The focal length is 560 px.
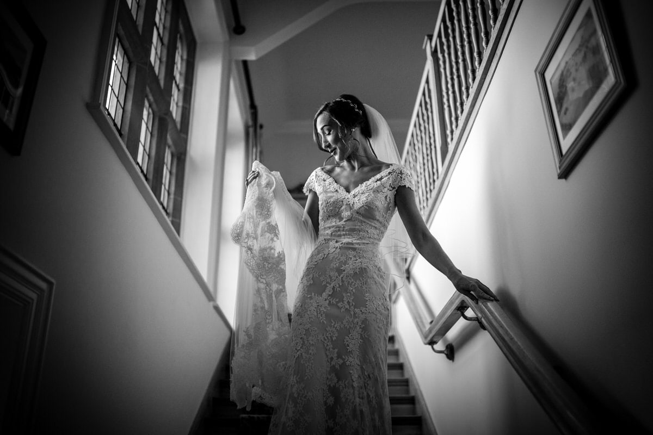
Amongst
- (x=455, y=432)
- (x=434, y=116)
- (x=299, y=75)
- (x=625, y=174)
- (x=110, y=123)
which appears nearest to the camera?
(x=625, y=174)

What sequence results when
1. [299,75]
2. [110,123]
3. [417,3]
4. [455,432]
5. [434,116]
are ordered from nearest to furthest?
1. [110,123]
2. [455,432]
3. [434,116]
4. [417,3]
5. [299,75]

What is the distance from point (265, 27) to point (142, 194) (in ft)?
13.0

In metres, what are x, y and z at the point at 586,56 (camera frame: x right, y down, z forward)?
(0.77, -0.48, 1.65)

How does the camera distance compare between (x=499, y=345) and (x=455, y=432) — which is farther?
(x=455, y=432)

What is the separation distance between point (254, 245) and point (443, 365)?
154cm

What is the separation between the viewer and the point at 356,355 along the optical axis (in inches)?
85.4

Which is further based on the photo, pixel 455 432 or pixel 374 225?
pixel 455 432

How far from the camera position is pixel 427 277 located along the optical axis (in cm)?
408

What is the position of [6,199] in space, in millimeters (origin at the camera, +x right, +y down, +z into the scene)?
(-910, -50, 1584)

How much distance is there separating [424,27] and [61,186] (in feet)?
20.8

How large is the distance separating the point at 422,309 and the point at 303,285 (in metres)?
1.63

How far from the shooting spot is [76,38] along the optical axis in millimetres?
2164

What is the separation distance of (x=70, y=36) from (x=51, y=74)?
10.3 inches

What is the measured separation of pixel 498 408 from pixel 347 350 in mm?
758

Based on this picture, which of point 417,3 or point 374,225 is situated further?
point 417,3

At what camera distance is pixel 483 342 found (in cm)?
265

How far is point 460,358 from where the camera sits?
10.0ft

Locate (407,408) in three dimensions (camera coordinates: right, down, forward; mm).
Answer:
(599, 1419, 4133)

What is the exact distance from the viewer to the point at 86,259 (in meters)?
2.10

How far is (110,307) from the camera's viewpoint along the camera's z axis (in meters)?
2.32

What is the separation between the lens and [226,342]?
482 centimetres

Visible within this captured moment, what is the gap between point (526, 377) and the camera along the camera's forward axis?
5.89ft
